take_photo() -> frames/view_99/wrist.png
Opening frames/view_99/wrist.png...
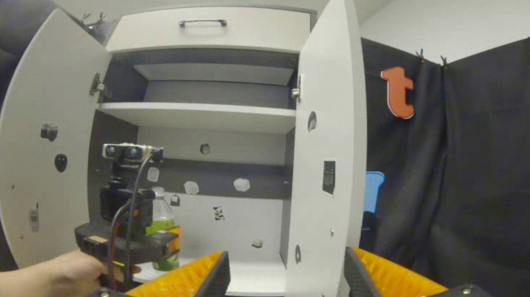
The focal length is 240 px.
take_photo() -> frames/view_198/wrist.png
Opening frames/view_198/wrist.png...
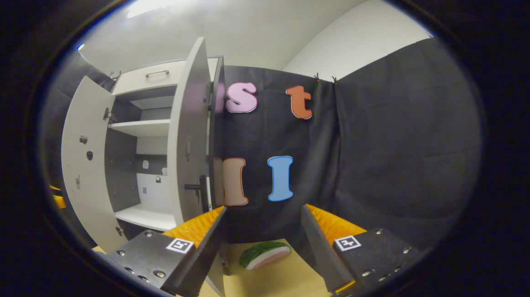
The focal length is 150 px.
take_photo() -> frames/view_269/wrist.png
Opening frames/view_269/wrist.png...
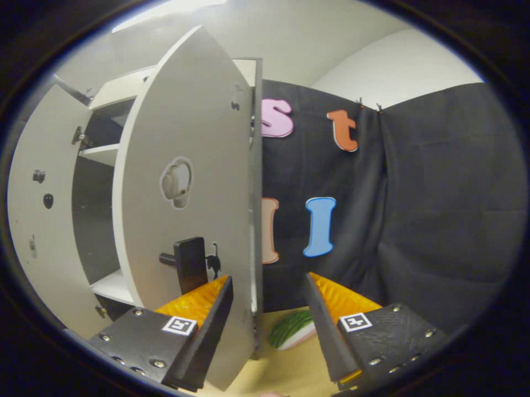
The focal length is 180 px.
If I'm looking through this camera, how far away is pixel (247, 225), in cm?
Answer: The z-distance from the camera to pixel (247, 225) is 32.8 cm.
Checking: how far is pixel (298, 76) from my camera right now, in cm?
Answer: The distance between the camera and pixel (298, 76) comes out to 180.2 cm.
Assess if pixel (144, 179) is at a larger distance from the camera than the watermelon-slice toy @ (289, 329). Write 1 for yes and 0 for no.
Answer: 0
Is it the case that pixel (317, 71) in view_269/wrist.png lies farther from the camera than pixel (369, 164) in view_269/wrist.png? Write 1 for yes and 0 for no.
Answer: 1
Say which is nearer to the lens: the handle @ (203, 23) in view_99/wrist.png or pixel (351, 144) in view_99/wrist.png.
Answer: The handle @ (203, 23) in view_99/wrist.png and pixel (351, 144) in view_99/wrist.png differ in depth, and the closer of them is pixel (351, 144) in view_99/wrist.png.
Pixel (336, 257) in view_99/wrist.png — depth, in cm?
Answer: Measured from the camera, pixel (336, 257) in view_99/wrist.png is 20.3 cm away.
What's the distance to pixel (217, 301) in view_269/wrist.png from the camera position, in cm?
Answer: From the look of it, pixel (217, 301) in view_269/wrist.png is 9.1 cm from the camera.
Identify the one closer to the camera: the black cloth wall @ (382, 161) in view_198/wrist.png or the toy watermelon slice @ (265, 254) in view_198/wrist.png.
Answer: From the camera's viewpoint, the closer of the black cloth wall @ (382, 161) in view_198/wrist.png and the toy watermelon slice @ (265, 254) in view_198/wrist.png is the toy watermelon slice.
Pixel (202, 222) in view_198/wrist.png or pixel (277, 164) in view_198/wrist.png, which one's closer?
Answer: Looking at pixel (277, 164) in view_198/wrist.png and pixel (202, 222) in view_198/wrist.png, the camera sits closer to pixel (202, 222) in view_198/wrist.png.
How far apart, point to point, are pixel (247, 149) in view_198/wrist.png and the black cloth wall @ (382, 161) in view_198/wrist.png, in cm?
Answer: The distance separating pixel (247, 149) in view_198/wrist.png and the black cloth wall @ (382, 161) in view_198/wrist.png is roughly 83.5 cm.
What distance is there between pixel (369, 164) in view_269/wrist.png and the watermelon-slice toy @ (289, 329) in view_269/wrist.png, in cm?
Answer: The watermelon-slice toy @ (289, 329) in view_269/wrist.png lies at a distance from pixel (369, 164) in view_269/wrist.png of about 101.5 cm.
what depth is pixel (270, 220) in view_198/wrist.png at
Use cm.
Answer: The distance between the camera and pixel (270, 220) in view_198/wrist.png comes out to 85.9 cm.
